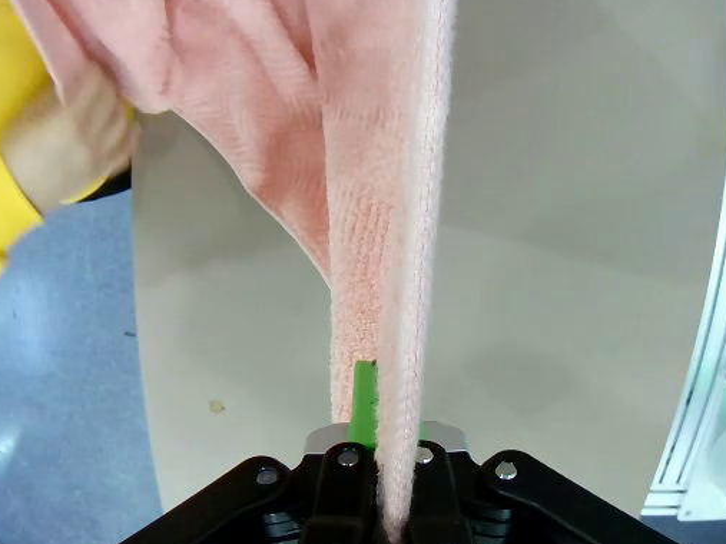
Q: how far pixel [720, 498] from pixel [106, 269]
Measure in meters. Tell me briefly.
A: It comes to 1.741m.
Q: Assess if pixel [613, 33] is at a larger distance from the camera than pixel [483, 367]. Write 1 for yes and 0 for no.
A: 0
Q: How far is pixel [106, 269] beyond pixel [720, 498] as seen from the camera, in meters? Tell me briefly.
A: 0.994m behind.
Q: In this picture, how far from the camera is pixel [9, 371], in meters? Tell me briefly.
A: It's 1.839m away.
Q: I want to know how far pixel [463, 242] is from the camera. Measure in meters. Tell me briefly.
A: The camera is 0.467m from pixel [463, 242].
